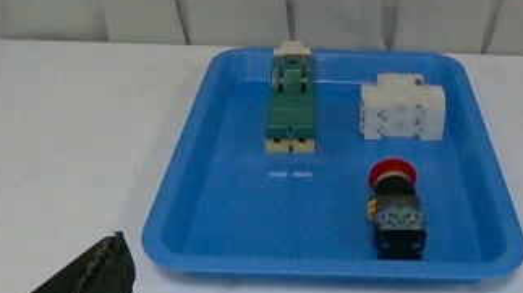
The arm's lateral step to align the jaws with the blue tray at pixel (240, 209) is 0.075 m left.
Measured from the camera, the blue tray is 0.514 m away.
